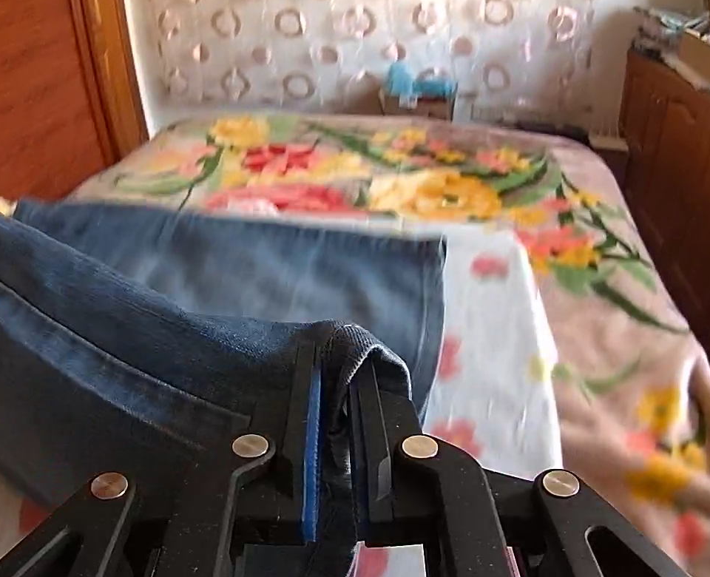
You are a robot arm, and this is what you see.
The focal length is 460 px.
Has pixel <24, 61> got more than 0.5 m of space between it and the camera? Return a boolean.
True
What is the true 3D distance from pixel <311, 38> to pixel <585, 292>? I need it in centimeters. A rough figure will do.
About 172 cm
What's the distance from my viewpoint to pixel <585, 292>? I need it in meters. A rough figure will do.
About 0.69 m
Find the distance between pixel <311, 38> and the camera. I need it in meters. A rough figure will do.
About 1.85 m
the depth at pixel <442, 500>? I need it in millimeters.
About 68 mm
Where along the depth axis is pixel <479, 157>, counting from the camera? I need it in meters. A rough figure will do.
About 1.16 m
